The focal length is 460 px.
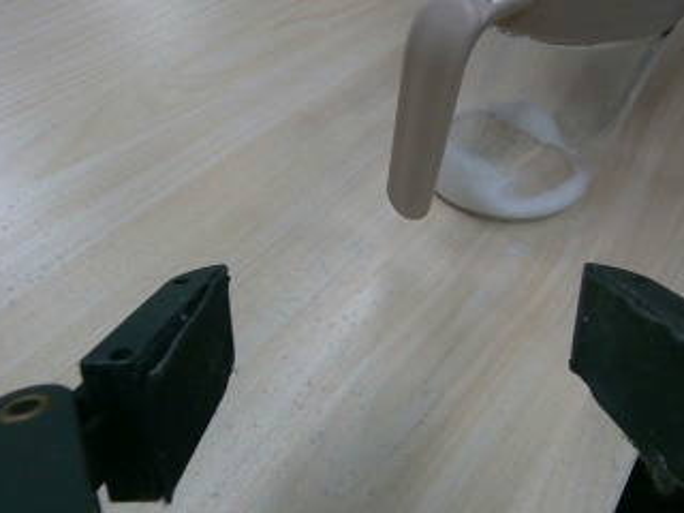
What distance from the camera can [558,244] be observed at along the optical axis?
0.585 feet

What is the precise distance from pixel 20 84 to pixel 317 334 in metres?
0.213

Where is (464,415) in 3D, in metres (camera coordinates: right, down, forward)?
(0.037, 0.048, 0.138)

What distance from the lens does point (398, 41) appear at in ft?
0.903

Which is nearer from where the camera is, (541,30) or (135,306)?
(541,30)

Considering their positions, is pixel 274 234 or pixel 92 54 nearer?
pixel 274 234

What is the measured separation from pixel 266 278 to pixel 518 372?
0.092 m

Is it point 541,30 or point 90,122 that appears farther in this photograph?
point 90,122

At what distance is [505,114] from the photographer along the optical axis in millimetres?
155

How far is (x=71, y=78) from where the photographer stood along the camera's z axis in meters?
0.247

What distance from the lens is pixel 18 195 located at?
0.636 feet

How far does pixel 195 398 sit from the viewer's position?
80mm

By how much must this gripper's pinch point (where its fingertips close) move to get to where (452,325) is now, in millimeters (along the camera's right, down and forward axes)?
(21, 17, 45)

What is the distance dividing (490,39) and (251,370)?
0.125m

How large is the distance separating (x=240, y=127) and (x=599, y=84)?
6.01 inches

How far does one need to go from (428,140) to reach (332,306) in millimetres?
65

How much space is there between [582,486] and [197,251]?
0.147 m

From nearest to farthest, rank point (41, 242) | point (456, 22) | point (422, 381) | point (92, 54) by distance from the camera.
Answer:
point (456, 22) → point (422, 381) → point (41, 242) → point (92, 54)

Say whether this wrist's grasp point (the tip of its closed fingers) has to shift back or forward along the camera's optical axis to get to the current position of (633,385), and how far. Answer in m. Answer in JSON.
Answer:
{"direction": "back", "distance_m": 0.038}

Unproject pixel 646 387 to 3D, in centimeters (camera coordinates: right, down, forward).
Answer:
(4.8, 2.1, 7.1)

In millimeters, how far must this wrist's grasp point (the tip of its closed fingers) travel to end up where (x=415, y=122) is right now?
49

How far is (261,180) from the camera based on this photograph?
200mm

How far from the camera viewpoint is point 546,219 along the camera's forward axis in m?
0.187

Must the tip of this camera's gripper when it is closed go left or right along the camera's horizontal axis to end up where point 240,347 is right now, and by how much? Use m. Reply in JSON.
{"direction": "left", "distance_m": 0.049}

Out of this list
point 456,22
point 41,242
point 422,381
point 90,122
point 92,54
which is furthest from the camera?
point 92,54

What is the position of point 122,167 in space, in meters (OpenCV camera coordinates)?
(-0.095, -0.039, 0.205)

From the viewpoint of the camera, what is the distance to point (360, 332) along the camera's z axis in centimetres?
15.6
